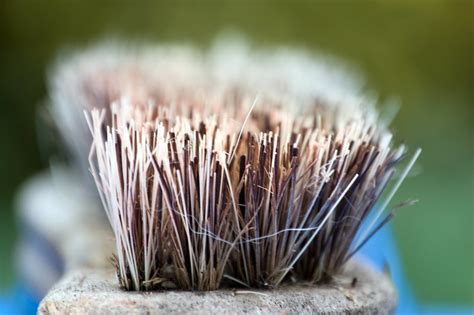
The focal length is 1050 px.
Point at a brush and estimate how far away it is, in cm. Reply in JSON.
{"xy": [230, 163], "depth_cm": 19.6}
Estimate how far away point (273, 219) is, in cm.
19.4
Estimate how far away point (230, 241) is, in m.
0.196
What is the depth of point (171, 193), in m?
0.192
